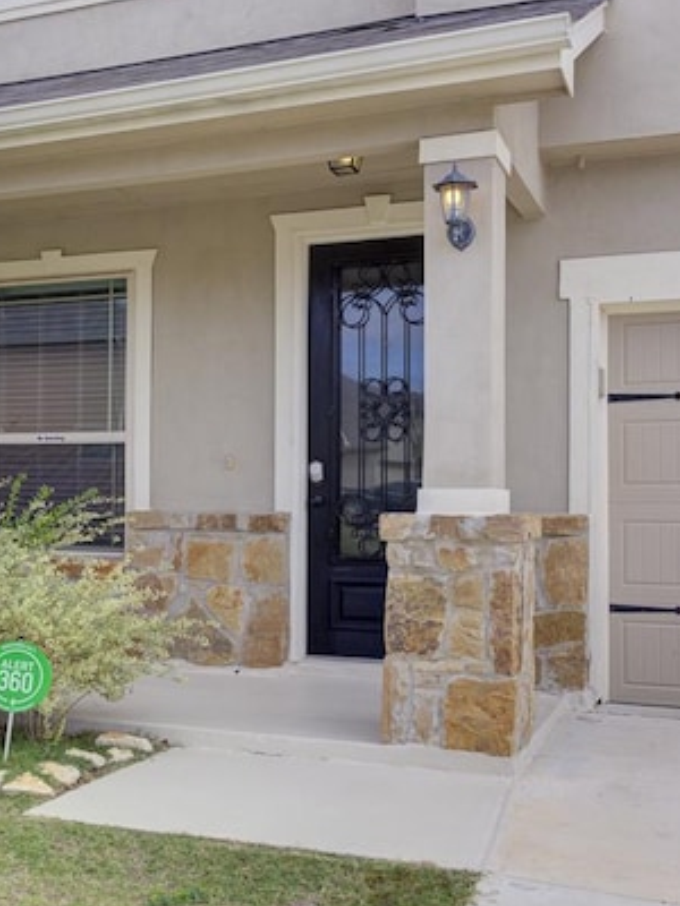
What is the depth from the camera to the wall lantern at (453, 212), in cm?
447.3
